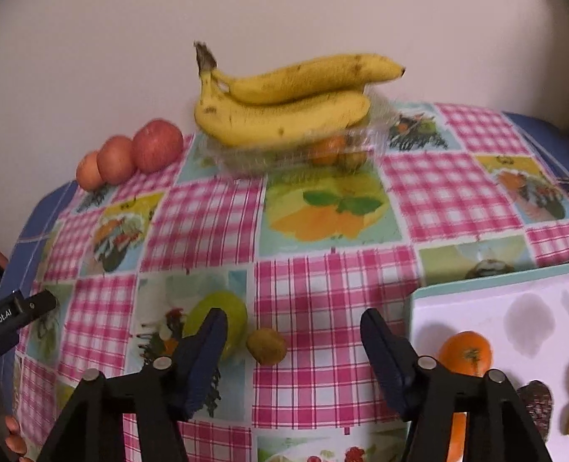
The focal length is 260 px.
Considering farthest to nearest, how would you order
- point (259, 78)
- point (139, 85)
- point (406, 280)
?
1. point (139, 85)
2. point (259, 78)
3. point (406, 280)

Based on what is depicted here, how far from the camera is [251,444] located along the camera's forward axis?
12.1cm

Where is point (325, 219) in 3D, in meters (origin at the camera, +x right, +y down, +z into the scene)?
(0.033, -0.010, 0.207)

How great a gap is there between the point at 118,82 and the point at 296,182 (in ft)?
1.12

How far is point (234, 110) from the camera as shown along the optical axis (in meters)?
0.21

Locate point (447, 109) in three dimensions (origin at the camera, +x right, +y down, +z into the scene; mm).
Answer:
(229, -179, 283)

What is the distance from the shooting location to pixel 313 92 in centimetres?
22.3

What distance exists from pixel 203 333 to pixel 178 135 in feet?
1.01

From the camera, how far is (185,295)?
7.66 inches

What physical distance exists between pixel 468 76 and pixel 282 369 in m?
0.44

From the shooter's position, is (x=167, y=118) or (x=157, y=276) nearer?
(x=157, y=276)

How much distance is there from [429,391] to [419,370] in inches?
0.40

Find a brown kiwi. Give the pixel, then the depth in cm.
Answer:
[267, 346], 14.3 cm

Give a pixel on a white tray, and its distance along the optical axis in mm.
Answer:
[481,307], 134 mm

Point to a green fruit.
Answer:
(230, 319)

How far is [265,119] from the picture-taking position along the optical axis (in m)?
0.21

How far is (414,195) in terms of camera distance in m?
0.20

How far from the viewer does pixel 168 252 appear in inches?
8.78

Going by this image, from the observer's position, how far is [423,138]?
0.845 feet

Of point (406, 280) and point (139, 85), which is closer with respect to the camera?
point (406, 280)

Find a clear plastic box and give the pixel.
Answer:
(293, 152)
